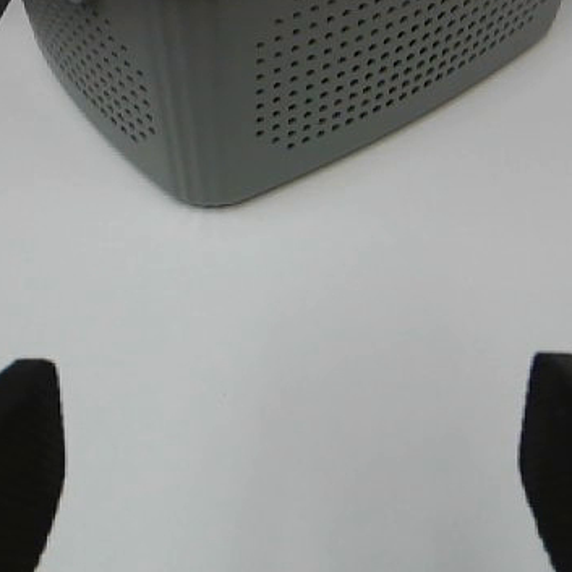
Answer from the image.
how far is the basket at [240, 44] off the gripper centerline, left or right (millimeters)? My estimate is 19 millimeters left.
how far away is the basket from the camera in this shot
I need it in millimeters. It's 379 millimeters away.
